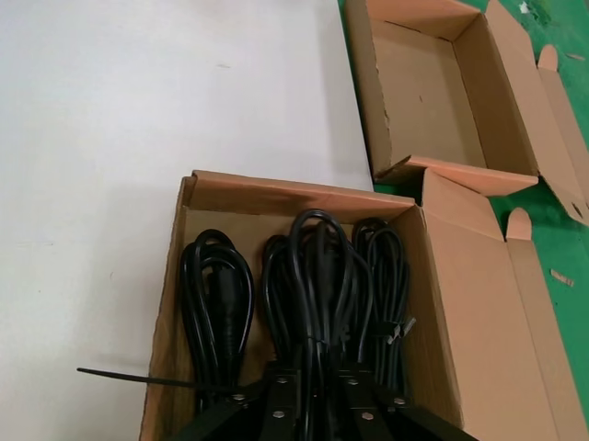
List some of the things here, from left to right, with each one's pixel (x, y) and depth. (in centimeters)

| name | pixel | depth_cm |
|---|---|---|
| black cable tie | [202, 387] | 22.0 |
| black cable tie | [391, 331] | 26.4 |
| open brown cardboard box | [450, 81] | 47.1 |
| open brown cardboard box | [491, 364] | 30.9 |

